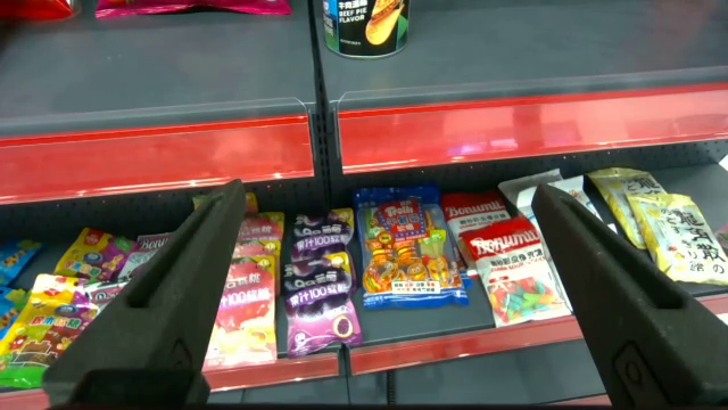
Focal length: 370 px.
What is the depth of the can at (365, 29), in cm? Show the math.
Physical size ≈ 6.1 cm
Opposite edges: (324, 29), (407, 29)
Size in the image = 407 − 324 = 83 px
Depth = focal length × physical size ÷ size in the image = 370 × 6.1 ÷ 83 = 27.2 cm
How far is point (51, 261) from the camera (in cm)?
64.2
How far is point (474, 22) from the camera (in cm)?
30.9
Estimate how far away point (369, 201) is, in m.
0.684
